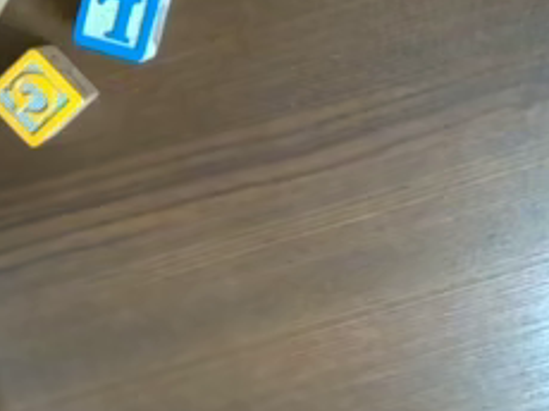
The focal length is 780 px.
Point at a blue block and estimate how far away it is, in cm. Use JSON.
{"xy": [125, 8], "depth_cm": 31.3}
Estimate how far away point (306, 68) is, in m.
0.35
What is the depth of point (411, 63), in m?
0.35
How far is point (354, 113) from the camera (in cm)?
35.0
